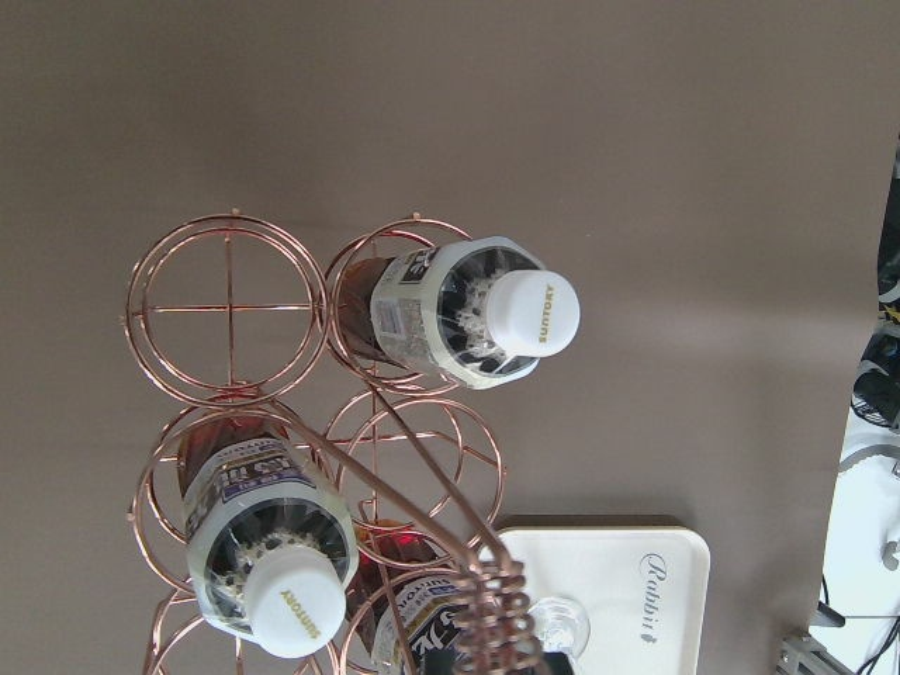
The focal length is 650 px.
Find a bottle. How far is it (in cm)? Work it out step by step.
Location: (473, 312)
Edge pixels: (446, 244), (473, 387)
Size in pixels = √((473 - 446)² + (387 - 244)²) = 146 px
Physical size ≈ 5.9 cm
Distance from the camera = focal length × physical size / size in pixels = 650 × 5.9 / 146 = 26.3 cm
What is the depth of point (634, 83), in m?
0.532
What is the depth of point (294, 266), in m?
0.498
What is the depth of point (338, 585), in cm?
21.7
